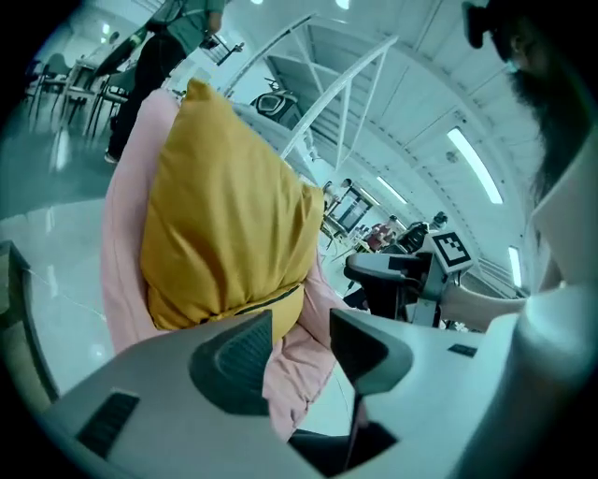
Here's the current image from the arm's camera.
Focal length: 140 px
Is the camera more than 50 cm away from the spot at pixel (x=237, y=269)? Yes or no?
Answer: no
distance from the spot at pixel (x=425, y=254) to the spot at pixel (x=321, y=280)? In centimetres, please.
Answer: about 42.3 cm
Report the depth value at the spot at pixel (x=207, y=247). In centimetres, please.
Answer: about 16.7 cm
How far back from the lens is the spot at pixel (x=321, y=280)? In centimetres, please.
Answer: about 54.5 cm
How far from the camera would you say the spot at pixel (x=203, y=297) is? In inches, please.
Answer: about 7.0 in
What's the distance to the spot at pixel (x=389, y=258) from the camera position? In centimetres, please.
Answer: about 17.6 cm
